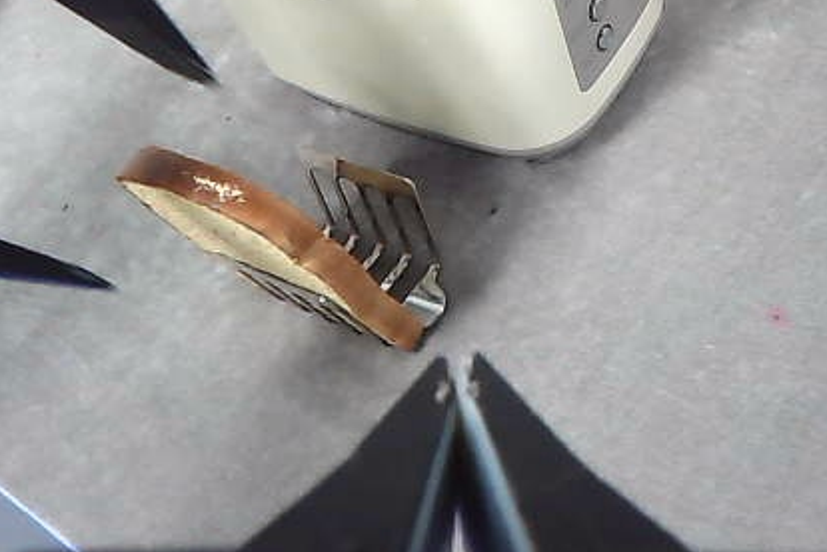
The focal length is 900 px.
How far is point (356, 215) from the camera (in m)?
0.51
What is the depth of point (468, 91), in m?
0.45
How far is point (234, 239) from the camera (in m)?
0.39
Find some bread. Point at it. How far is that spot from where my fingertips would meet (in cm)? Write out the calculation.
Where the fingertips would meet: pixel (466, 421), depth ≈ 12.3 cm
Bread: pixel (236, 219), depth ≈ 35.3 cm
Forward = object depth − fingertip depth = 35.3 − 12.3 = 23.0 cm
Right of the fingertips ≈ -8.8 cm
Down from the fingertips ≈ -2.4 cm
Distance = √(forward² + right² + down²) = √(23.0² + (-8.8)² + (-2.4)²) = 24.7 cm
